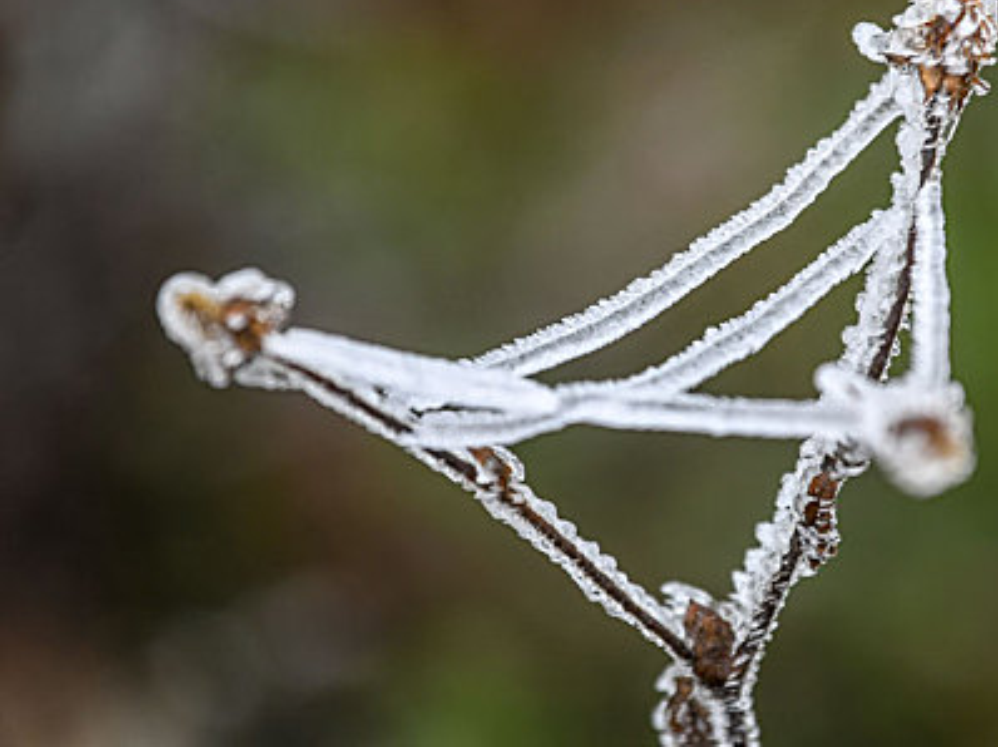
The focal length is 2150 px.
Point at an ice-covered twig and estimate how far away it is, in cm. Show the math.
Position in the image: (490, 475)
Edge pixels: (169, 279), (690, 650)
Size in pixels = √((690 - 169)² + (650 - 279)²) = 640 px
Actual size ≈ 2.5 cm
Distance from the camera = focal length × actual size / size in pixels = 2150 × 2.5 / 640 = 8.4 cm
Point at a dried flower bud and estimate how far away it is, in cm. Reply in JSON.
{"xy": [908, 429], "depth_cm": 7.3}
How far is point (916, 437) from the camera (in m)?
0.073
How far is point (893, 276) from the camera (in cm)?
9.2
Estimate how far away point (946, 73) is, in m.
0.090
